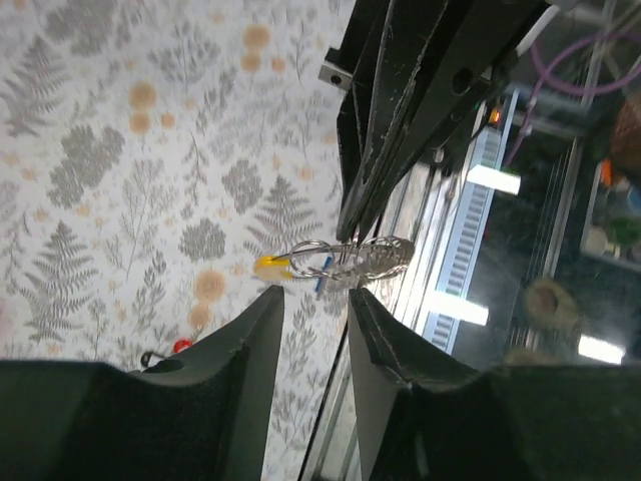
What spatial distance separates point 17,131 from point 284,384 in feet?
1.67

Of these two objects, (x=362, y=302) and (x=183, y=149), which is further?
(x=183, y=149)

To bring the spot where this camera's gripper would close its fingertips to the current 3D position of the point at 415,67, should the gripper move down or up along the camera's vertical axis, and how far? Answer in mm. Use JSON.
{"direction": "up", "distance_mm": 88}

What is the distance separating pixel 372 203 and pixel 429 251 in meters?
0.35

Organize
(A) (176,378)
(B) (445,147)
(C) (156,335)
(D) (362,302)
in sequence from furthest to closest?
(B) (445,147), (C) (156,335), (D) (362,302), (A) (176,378)

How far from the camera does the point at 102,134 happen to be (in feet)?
1.76

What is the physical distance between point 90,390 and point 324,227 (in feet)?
1.56

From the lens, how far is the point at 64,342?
1.613 ft

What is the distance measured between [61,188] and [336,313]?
40.8 cm

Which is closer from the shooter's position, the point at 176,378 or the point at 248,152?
the point at 176,378

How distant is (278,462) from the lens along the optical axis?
1.522 feet

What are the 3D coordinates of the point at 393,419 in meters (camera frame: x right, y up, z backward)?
(0.012, -0.030, -0.067)

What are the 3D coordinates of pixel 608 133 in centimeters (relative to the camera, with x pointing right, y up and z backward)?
(38.9, 15.2, -52.4)

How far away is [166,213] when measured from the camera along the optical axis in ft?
1.70

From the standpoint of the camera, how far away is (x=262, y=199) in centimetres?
51.7

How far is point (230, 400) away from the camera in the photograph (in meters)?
0.07

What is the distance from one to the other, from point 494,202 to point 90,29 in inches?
24.64

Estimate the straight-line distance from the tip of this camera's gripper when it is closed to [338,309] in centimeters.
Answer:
34.9

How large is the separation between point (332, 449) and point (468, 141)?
16.99 inches

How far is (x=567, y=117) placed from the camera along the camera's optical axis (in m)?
0.53

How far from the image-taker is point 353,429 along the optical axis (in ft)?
1.54

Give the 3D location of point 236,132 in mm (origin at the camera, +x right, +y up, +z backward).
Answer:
(-118, 155, -533)

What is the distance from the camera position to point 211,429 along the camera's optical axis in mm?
60

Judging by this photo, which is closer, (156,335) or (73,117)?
(156,335)

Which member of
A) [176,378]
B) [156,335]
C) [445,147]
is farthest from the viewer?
[445,147]

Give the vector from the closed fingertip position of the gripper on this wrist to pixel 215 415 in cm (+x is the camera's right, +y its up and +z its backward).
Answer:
(-1.3, -0.9, 8.7)

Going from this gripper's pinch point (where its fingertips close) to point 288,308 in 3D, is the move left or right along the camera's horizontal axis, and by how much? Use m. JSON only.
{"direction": "left", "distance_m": 0.039}
